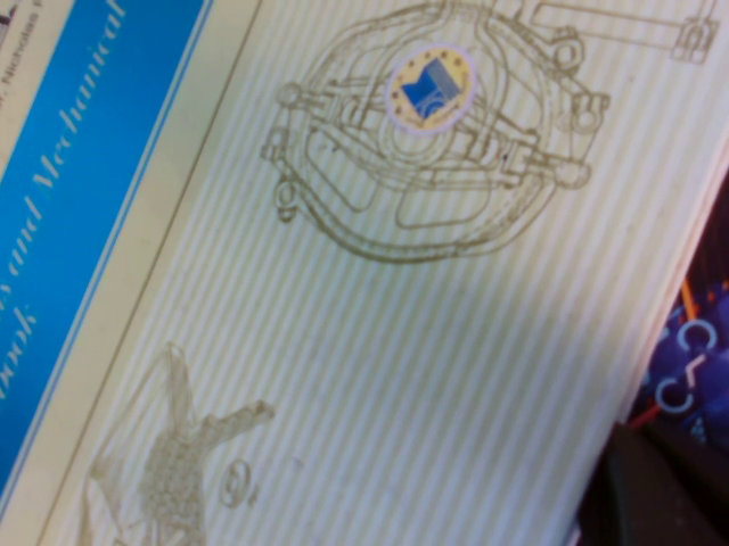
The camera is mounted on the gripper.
Query: If I'm looking through this camera, how far away is the point at (60,205)? In cm, please. Answer in a sentence.
Result: That's 14.2 cm.
Query: Now determine: the point at (624,298) or the point at (289,23), which is farther from the camera? Answer in a sentence.
Result: It's the point at (289,23).
Query: Would you say the point at (354,291) lies more than 28 cm from where the camera is?
Result: No
Query: I want to know how far the point at (335,460) is from the camera. In cm, please. Answer in a sentence.
Result: It's 12.0 cm away.
Query: Find the distance between the point at (624,298) and the point at (60,205). In cm, please. Tell me briefly.
Result: ~11.0 cm
Query: Based on this photo, what's the distance between the point at (265,262) and the point at (289,23)? In cm, please. Tell me briefly.
Result: Roughly 4.6 cm in a straight line.
Query: Tell me the distance between the point at (354,291) and the point at (335,460). In cm, please. Tell me briefly.
Result: roughly 3.0 cm
Query: Taking 30 cm as the threshold, is the point at (177,123) beyond it from the camera?
Result: No
